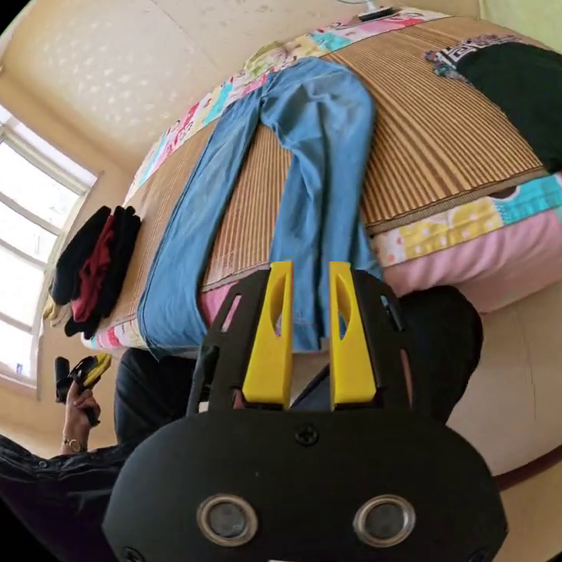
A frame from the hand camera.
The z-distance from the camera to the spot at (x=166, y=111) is 128.2 centimetres.
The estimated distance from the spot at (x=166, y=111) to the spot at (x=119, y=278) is 149.9 centimetres.
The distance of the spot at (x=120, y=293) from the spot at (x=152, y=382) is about 35.0 centimetres.
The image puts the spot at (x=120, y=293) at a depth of 67.6 centimetres.
